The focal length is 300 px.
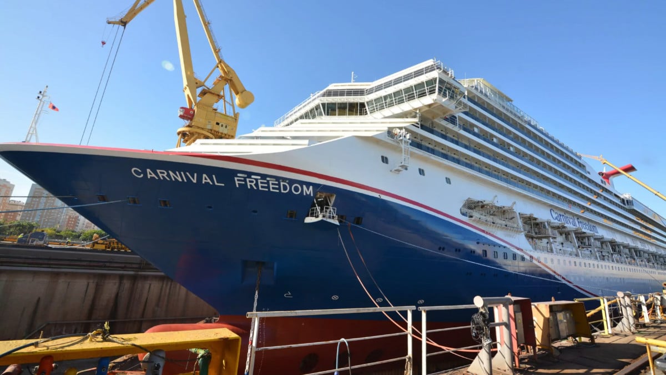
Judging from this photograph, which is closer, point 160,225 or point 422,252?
point 160,225

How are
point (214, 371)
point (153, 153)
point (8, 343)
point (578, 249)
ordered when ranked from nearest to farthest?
point (8, 343)
point (214, 371)
point (153, 153)
point (578, 249)

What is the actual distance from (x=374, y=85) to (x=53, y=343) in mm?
16387

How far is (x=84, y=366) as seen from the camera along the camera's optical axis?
40.5 feet

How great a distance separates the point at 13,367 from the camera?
333 cm

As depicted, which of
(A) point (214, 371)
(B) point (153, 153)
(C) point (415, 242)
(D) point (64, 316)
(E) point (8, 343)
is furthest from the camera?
(D) point (64, 316)

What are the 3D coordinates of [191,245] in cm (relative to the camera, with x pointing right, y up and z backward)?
(-434, -179, -914)

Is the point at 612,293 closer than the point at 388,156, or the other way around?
the point at 388,156

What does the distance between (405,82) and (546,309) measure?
11.8m

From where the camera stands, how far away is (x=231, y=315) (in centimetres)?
990

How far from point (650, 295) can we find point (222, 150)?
17042mm

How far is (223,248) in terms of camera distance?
9.20m

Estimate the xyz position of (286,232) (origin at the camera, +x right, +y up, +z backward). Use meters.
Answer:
(-1.46, -1.42, -9.41)

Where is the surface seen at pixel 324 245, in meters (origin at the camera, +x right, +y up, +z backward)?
(-0.28, -1.90, -9.70)

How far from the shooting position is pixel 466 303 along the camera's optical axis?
43.5 ft

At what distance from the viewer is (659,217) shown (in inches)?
1986

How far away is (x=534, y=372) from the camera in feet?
17.2

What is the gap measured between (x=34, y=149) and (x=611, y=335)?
17.1 metres

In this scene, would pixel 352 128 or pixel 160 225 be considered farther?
pixel 352 128

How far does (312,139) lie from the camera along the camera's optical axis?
11.9 m

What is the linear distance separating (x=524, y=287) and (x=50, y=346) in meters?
18.0

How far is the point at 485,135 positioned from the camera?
1980cm

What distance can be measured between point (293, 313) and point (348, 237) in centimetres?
611
